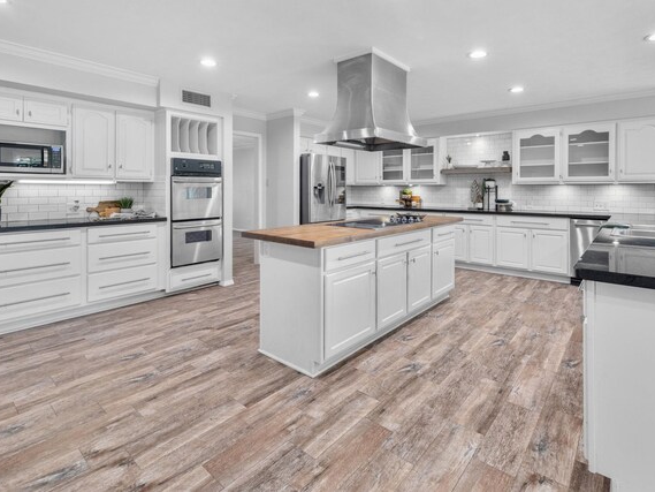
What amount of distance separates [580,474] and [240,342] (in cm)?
238

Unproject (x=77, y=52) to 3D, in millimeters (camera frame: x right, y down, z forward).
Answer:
(-2241, -1737, 3585)

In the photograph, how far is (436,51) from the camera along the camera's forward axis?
3.47 meters

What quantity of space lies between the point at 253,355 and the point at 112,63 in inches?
125

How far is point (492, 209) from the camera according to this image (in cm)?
612

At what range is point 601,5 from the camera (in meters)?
2.60

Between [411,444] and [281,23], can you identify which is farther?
[281,23]

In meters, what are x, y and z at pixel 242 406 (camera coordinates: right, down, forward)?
(-0.49, 0.91, 2.25)

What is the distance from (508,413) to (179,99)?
4436 mm

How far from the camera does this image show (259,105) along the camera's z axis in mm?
5698

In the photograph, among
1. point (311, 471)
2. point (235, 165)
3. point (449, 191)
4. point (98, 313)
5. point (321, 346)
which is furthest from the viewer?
point (235, 165)

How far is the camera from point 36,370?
273cm

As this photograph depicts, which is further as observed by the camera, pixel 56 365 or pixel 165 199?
pixel 165 199

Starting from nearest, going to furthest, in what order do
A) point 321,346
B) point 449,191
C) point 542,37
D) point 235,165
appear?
1. point 321,346
2. point 542,37
3. point 449,191
4. point 235,165

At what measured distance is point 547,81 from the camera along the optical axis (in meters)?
4.36

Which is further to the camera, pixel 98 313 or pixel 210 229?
pixel 210 229

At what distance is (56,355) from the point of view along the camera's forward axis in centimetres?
298

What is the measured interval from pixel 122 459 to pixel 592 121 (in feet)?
20.1

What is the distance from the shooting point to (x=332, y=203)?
21.6 feet

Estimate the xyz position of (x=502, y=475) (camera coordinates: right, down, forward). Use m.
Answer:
(0.76, 0.99, 1.67)

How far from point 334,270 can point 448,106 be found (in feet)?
13.7

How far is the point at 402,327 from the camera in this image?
11.5 feet

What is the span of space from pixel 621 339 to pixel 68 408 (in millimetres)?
2724
